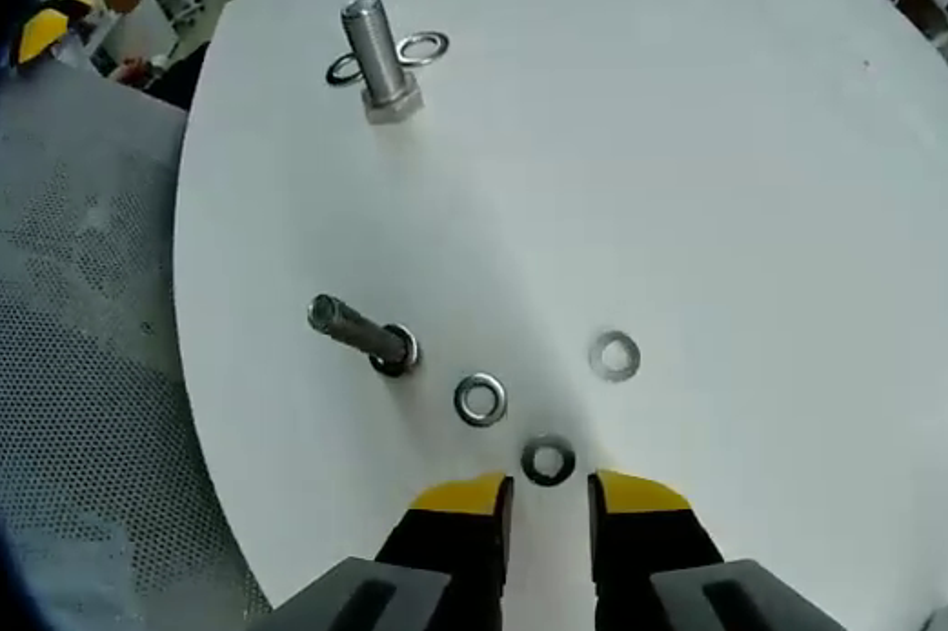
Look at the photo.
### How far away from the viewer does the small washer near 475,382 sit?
approx. 14.0 centimeters

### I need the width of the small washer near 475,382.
approx. 2.0 centimeters

